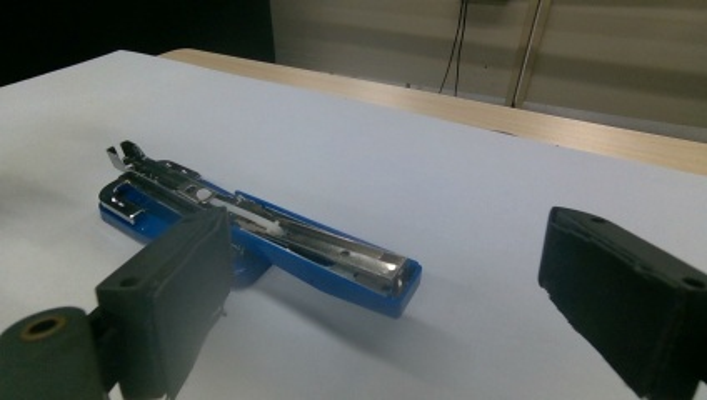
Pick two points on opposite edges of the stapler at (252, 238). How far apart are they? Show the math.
Actual span ≈ 4.1 cm
Endpoints: (236, 277), (268, 203)
Span in the image = √((268 - 236)² + (277 - 203)²) = 81 px
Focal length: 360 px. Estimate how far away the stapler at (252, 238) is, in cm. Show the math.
Distance = focal length × actual span / span in the image = 360 × 4.1 / 81 = 18.2 cm
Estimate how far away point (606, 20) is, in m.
1.102
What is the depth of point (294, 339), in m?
0.167
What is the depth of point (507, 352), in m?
0.158
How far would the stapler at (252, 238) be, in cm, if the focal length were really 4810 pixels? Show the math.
Distance = focal length × actual span / span in the image = 4810 × 4.1 / 81 = 243.5 cm
